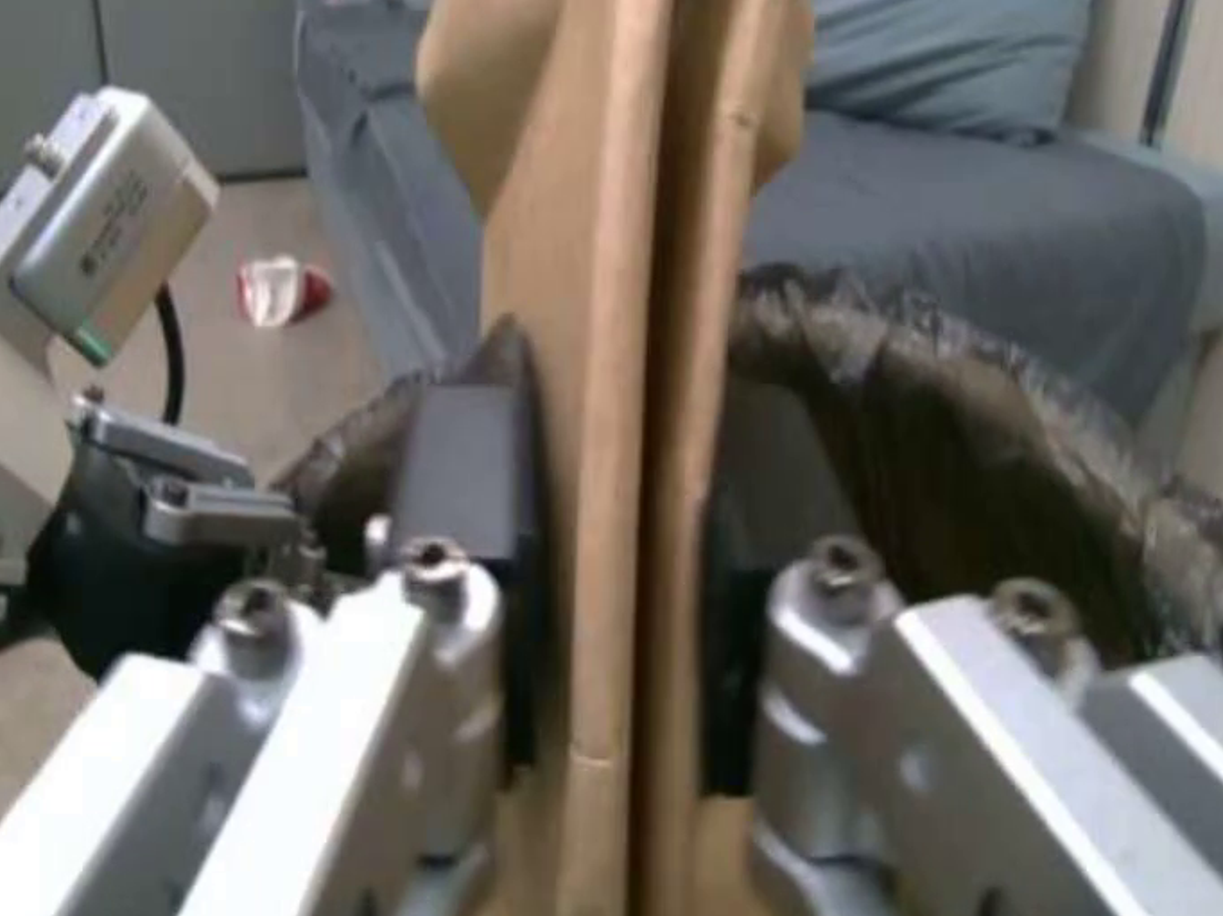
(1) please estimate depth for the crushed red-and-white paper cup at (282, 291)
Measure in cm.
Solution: 126.8
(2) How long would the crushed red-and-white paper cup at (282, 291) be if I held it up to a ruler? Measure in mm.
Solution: 137
